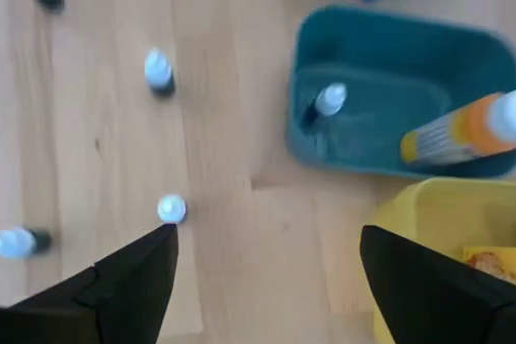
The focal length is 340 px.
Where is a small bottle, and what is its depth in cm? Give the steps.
Position in the image: (490, 126)
Opposite edges: (480, 100), (493, 154)
Size in the image = √((493 − 480)² + (154 − 100)²) = 56 px
Actual size ≈ 3.2 cm
Distance from the camera = focal length × actual size ÷ size in the image = 340 × 3.2 ÷ 56 = 19.4 cm
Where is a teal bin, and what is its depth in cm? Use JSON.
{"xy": [414, 66], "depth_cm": 26.3}
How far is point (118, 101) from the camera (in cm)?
25.4
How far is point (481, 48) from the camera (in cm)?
23.3
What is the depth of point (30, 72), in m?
0.252
